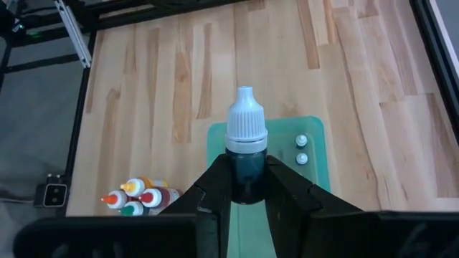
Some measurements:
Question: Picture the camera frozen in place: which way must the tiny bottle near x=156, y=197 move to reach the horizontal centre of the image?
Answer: right

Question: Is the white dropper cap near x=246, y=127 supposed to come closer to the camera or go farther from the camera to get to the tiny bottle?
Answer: farther

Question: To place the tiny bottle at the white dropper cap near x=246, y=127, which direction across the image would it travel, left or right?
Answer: right

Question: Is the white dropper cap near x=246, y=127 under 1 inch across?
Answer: yes

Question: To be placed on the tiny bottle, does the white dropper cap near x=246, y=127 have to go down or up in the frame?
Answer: down

